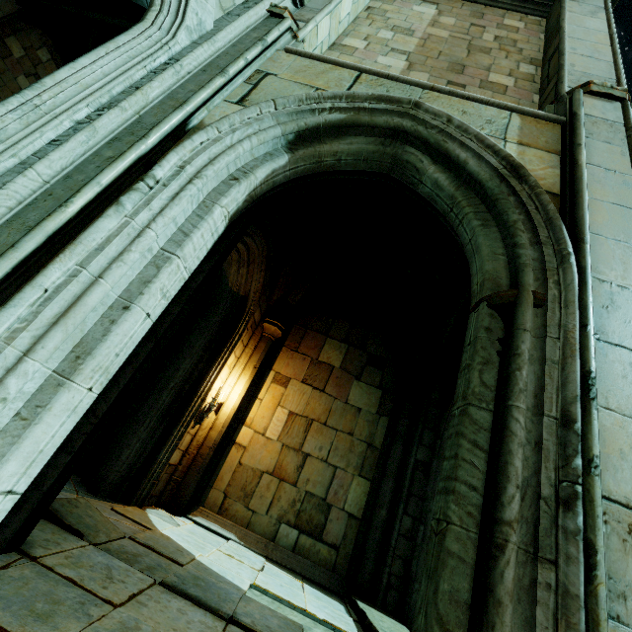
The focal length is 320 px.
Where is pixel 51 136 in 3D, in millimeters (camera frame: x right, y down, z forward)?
(-2140, -1452, 2561)

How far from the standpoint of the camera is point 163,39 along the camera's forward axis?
3268 mm

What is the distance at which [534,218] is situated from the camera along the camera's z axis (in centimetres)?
266

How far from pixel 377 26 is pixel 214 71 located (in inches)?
168

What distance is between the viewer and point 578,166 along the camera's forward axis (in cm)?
290

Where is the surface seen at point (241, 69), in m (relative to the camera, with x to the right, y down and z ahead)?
(-0.85, -2.80, 3.59)

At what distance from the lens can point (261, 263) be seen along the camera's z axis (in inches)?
272

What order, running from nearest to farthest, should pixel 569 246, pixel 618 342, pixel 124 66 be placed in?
pixel 618 342 < pixel 569 246 < pixel 124 66

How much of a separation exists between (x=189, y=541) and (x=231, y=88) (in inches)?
245

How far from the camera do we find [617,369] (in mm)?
1933

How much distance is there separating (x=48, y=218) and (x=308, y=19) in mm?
4571

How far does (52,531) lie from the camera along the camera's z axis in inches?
123

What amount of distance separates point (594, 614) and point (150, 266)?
3.19 metres

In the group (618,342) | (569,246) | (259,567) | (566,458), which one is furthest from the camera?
(259,567)

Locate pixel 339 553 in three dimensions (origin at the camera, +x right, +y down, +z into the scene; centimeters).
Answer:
(47, 485, 645)

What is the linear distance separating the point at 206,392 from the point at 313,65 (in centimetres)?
581

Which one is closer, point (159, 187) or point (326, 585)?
point (159, 187)

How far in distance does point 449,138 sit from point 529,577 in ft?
11.6

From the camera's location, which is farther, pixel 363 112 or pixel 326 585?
pixel 326 585

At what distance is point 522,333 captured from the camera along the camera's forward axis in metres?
2.13

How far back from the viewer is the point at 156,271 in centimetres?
247

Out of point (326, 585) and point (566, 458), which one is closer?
point (566, 458)

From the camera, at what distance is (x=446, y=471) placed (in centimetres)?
203
